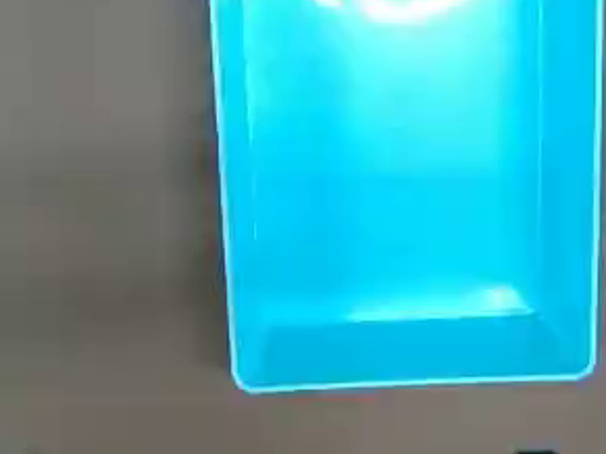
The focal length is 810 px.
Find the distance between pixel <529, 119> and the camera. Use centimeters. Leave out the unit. 59.4
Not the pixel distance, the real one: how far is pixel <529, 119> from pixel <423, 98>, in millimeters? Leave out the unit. 81
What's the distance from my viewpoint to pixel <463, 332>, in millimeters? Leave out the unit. 606
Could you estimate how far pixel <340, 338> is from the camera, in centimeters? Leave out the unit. 60.6
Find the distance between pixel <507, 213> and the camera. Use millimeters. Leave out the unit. 610
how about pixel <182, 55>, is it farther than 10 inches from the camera yep
